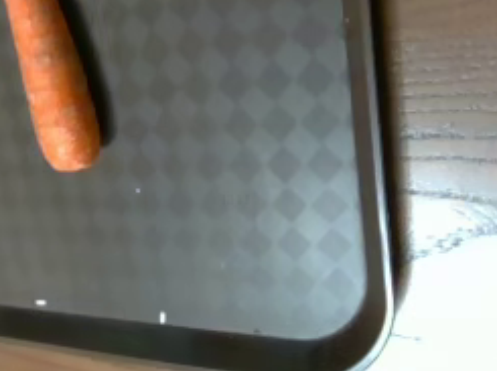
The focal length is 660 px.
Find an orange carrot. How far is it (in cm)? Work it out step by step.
Position in the image: (61, 104)
Edge pixels: (11, 27), (62, 14)
Span in the image = √((62 - 11)² + (27 - 14)²) = 53 px
Actual span ≈ 2.4 cm
Distance from the camera = focal length × actual span / span in the image = 660 × 2.4 / 53 = 29.9 cm
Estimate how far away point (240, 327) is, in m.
0.310
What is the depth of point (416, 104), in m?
0.248
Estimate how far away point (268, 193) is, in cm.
28.4
